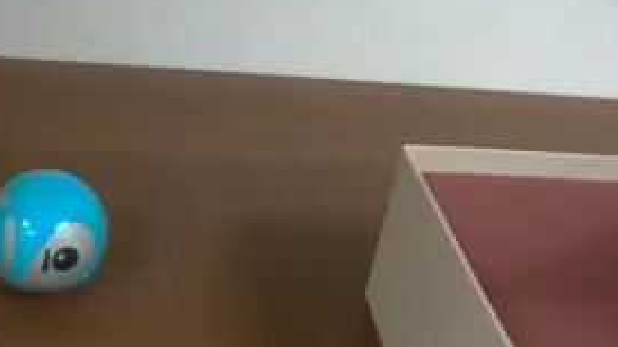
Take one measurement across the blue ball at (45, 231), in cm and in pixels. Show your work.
Real size ≈ 5.7 cm
Edge pixels: (45, 170), (45, 291)
Size in the image = 291 − 170 = 121 px
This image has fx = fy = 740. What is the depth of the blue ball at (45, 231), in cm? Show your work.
Distance = focal length × real size ÷ size in the image = 740 × 5.7 ÷ 121 = 34.9 cm
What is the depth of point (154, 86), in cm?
58.2
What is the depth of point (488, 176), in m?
0.353
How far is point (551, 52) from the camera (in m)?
0.656
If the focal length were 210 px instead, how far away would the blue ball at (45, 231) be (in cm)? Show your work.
Distance = focal length × real size ÷ size in the image = 210 × 5.7 ÷ 121 = 9.9 cm
